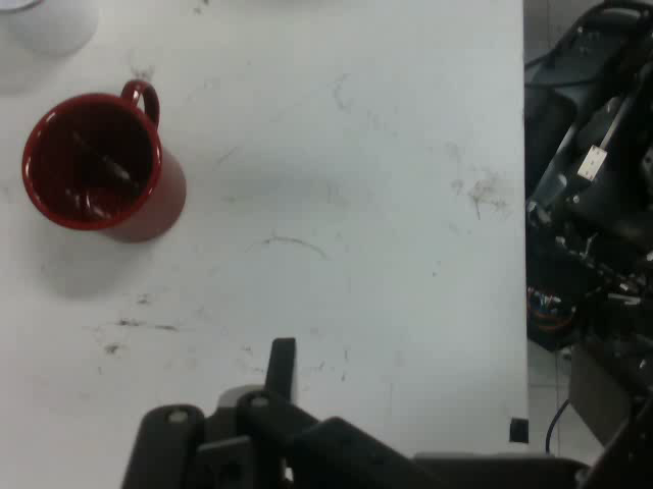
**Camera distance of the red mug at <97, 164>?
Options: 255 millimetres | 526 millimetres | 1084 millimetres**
526 millimetres

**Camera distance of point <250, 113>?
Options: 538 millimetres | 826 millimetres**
538 millimetres

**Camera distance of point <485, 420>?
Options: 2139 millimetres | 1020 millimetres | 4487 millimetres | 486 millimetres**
486 millimetres

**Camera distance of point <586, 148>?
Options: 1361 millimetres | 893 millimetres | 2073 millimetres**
893 millimetres

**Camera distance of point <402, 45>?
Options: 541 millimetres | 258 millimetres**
541 millimetres

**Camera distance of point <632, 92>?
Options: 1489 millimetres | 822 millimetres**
822 millimetres

